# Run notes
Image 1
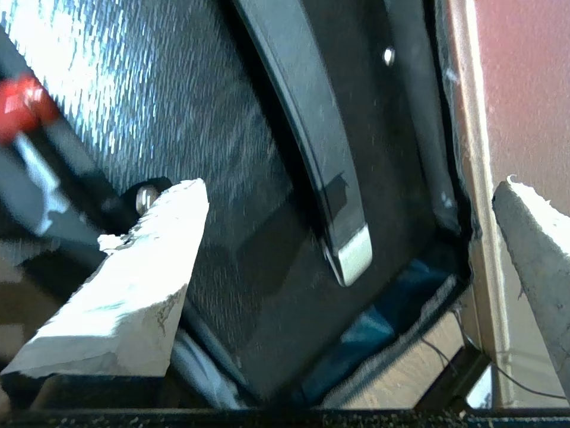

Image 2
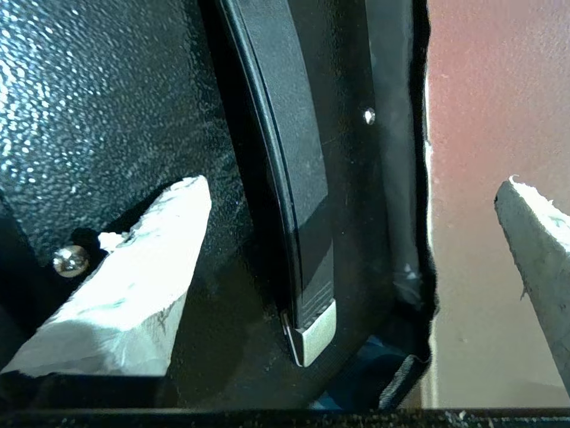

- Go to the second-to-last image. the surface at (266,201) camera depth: 190 millimeters
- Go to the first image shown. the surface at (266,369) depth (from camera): 210 millimeters
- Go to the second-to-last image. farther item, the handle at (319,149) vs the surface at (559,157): the surface at (559,157)
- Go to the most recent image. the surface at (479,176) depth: 412 millimeters
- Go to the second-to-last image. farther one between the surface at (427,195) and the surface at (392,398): the surface at (392,398)
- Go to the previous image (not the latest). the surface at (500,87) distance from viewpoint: 396 millimeters
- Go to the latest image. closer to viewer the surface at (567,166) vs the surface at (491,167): the surface at (567,166)
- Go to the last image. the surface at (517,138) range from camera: 366 millimeters
